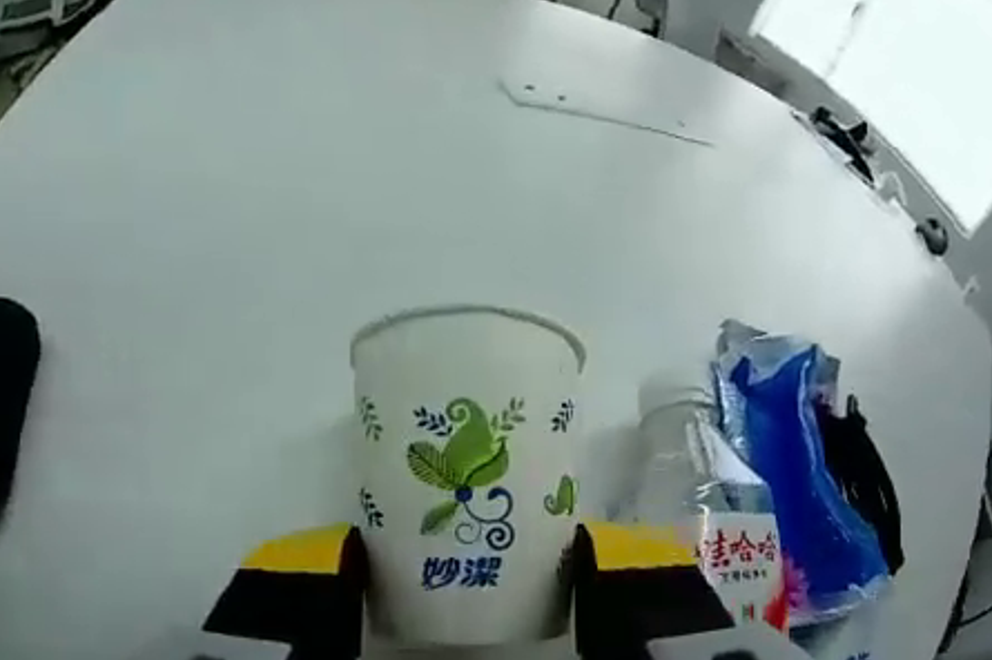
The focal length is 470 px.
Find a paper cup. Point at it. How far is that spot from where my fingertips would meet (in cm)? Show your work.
Where the fingertips would meet: pixel (460, 503), depth ≈ 12.4 cm
Paper cup: pixel (467, 391), depth ≈ 10.1 cm
Ahead = object depth - fingertip depth = 10.1 - 12.4 = -2.3 cm
Right of the fingertips ≈ 0.2 cm
Down from the fingertips ≈ -3.5 cm
Distance = √(ahead² + right² + down²) = √((-2.3)² + 0.2² + (-3.5)²) = 4.2 cm
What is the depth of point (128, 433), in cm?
13.0
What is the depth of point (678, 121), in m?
0.51
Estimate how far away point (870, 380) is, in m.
0.30
